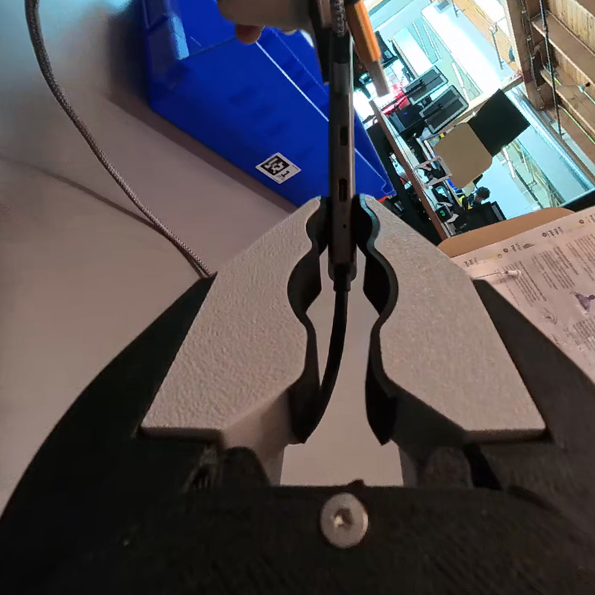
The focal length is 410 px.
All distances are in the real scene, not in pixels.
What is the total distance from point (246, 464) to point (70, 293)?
0.566ft

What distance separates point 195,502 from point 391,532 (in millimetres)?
25

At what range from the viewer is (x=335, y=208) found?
0.417 ft

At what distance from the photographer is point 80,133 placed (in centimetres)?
25.0

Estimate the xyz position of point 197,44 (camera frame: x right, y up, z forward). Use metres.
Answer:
(-0.114, 0.292, 0.443)

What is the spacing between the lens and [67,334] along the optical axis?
19.6 centimetres

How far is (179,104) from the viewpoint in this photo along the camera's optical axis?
1.038ft

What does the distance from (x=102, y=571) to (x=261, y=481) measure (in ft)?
0.064

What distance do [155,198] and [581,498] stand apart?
0.911 ft

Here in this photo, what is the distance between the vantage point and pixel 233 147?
14.61 inches

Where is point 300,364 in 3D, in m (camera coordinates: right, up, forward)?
(0.001, -0.011, 0.077)

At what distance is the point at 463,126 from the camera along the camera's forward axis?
6.565ft

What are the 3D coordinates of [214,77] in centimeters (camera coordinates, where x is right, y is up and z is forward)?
(-6.2, 16.9, 29.6)

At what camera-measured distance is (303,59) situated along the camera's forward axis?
0.505 m

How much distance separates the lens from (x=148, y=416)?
0.236 ft

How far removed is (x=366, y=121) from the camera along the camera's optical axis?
3033 mm
